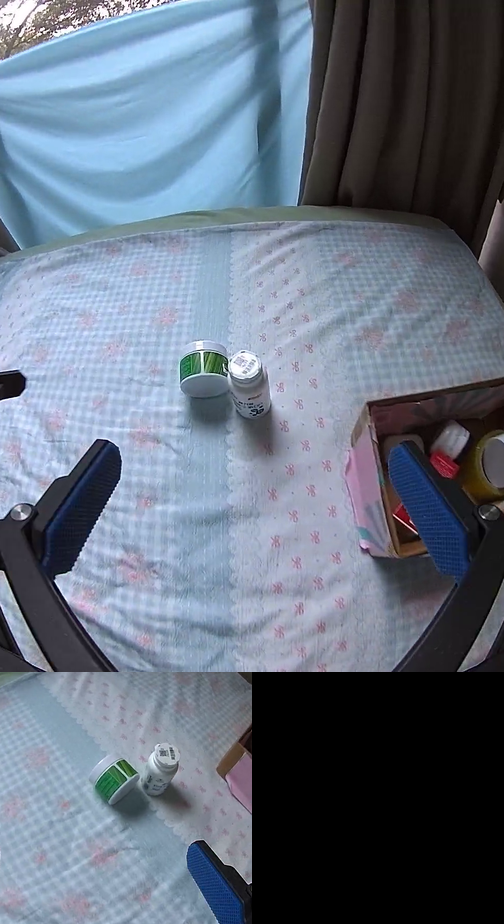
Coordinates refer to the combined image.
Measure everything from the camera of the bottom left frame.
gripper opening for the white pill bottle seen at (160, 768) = 4.7 cm
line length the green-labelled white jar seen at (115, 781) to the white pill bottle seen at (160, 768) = 7.1 cm
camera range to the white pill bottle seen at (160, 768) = 31.9 cm
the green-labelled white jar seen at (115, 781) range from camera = 33.8 cm
